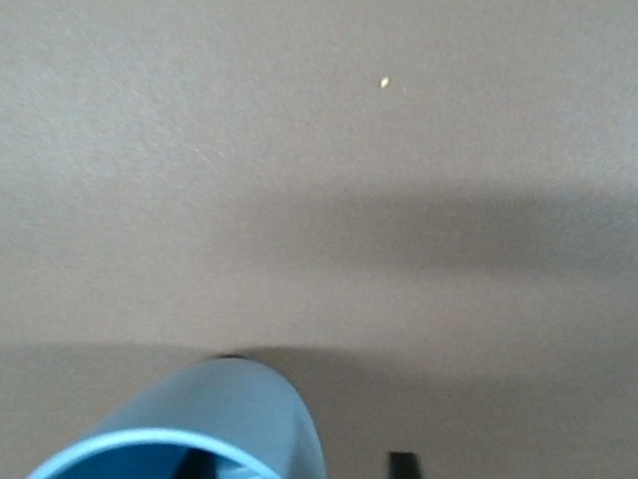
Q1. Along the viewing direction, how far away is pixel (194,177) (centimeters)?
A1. 23.4

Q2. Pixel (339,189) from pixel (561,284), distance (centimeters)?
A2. 9.1

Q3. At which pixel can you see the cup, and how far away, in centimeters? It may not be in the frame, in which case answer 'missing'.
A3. (240,438), 14.5 centimetres

